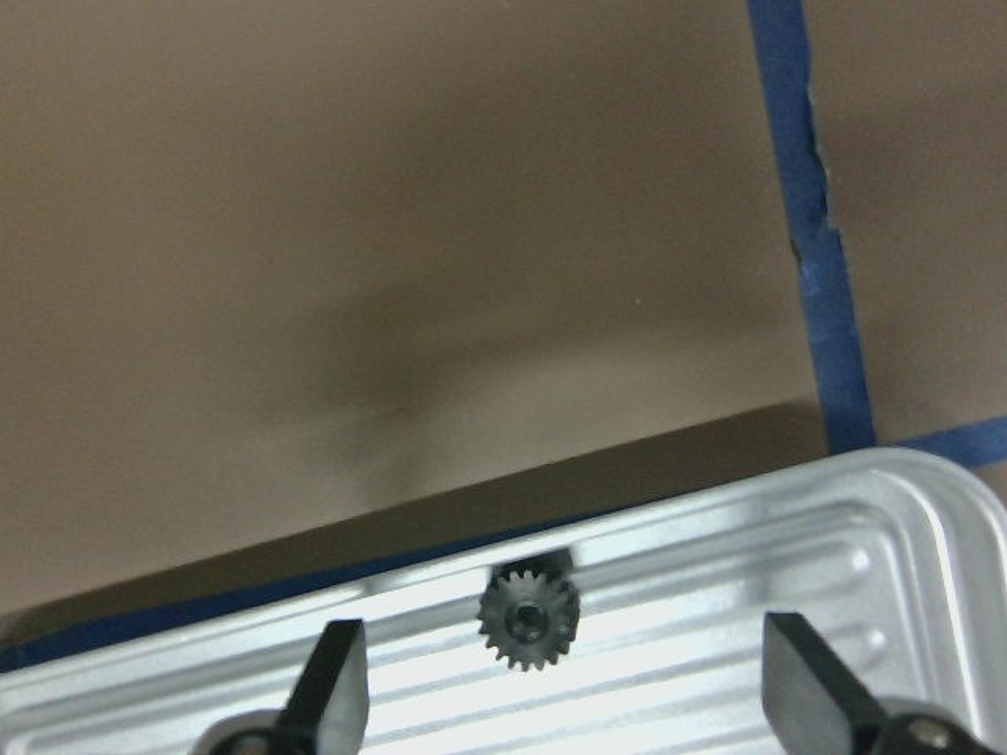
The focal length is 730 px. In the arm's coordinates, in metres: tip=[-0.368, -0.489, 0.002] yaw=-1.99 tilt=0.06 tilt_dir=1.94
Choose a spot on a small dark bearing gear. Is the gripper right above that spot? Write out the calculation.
Small dark bearing gear: pixel (529, 609)
Going straight down, the gripper lands at: (560, 640)
Offset right in the image: about -0.007 m
Offset up in the image: about 0.008 m
Image right, in the arm's axes = (cos(yaw), sin(yaw)) = (cos(-1.99), sin(-1.99)) = (-0.407, -0.913)
Image up, in the arm's axes = (-sin(yaw), cos(yaw)) = (0.913, -0.407)
Move = offset right * image right + offset up * image up = -0.007 * (-0.407, -0.913) + 0.008 * (0.913, -0.407) = (0.010, 0.003) m
Goal = tip + move = (-0.368, -0.489) + (0.010, 0.003) = (-0.358, -0.486) m
Length of the move = sqrt(0.010^2 + 0.003^2) = 0.010 m
Lined up (within 0.02 m)? 0.010 < 0.02, so yes
